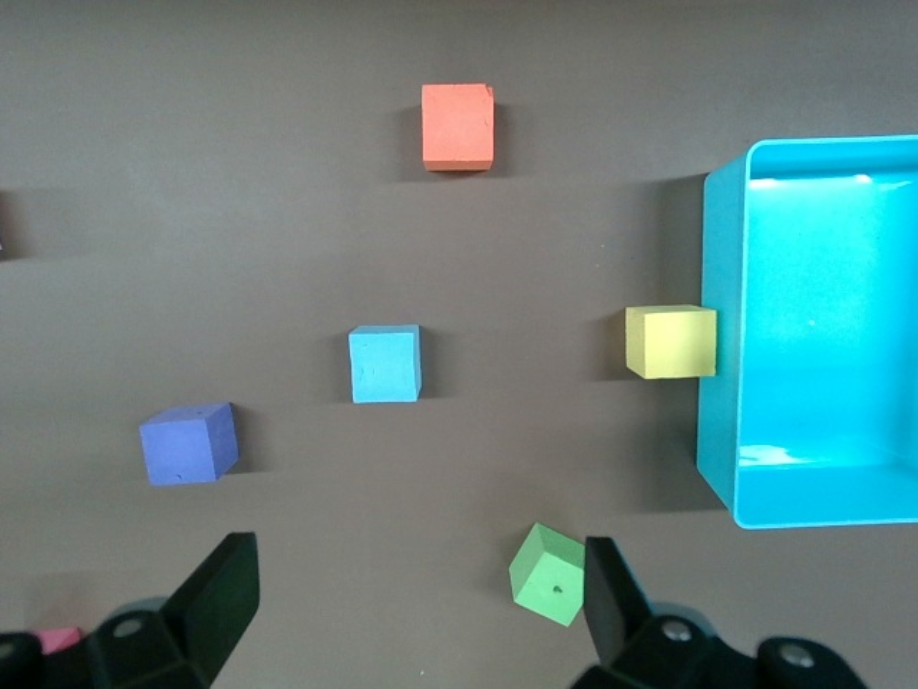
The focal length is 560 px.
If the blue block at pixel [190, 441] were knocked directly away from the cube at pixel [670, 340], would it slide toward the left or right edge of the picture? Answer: left
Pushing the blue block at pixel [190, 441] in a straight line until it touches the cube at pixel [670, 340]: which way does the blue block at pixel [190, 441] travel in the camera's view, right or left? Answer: right
